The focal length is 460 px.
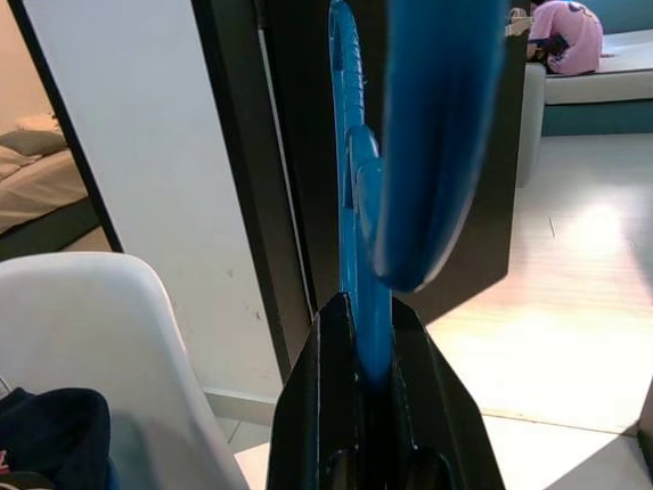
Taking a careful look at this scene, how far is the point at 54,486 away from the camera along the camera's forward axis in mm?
316

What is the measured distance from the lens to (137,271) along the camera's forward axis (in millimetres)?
459

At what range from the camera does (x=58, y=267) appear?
47.4 cm

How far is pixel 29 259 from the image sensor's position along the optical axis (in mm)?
485

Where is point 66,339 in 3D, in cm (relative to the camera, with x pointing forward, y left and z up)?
(46.2, 26.1, -9.4)

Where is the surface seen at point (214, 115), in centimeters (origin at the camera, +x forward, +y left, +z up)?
(77.8, 18.8, 21.8)

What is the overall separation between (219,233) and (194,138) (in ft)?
0.618

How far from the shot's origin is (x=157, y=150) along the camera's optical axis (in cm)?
84.7

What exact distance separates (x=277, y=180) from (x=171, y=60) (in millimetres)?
294

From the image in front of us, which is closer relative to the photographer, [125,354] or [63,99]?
[125,354]

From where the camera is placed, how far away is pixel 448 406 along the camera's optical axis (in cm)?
6.8

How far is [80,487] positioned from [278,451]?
0.340 m

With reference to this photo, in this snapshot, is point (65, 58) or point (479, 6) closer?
point (479, 6)

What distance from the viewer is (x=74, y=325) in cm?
46.0

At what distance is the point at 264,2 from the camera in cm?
81.3

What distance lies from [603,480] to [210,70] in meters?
1.102

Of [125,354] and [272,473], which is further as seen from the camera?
[125,354]

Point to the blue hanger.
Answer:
(350, 207)
